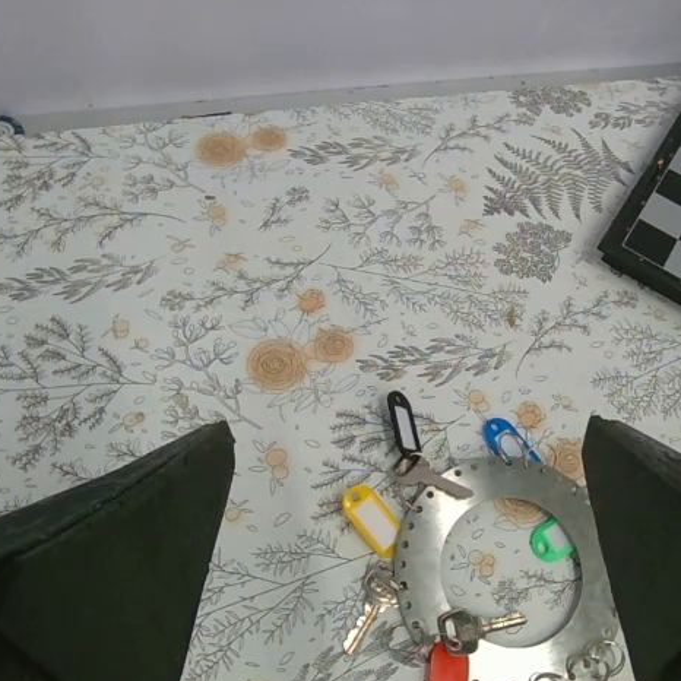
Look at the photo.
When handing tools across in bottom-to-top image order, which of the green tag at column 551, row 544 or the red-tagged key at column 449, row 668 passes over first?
The red-tagged key

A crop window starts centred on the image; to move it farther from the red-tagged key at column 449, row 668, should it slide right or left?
Left

